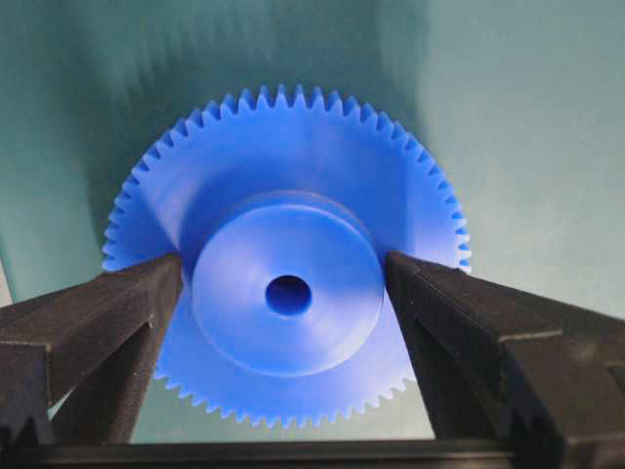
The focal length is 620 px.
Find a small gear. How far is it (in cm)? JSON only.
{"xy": [285, 258], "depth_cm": 16.5}
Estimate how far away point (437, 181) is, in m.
0.17
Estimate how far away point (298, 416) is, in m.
0.19
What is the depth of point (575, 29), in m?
0.17
